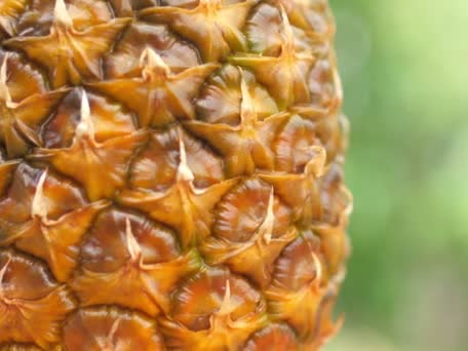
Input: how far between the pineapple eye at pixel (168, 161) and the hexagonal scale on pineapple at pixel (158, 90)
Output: 1.8 centimetres
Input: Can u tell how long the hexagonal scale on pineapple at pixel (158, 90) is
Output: 3.3 centimetres
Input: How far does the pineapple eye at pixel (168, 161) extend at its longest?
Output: 2.3 centimetres
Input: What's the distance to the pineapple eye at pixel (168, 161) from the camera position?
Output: 31.6 centimetres
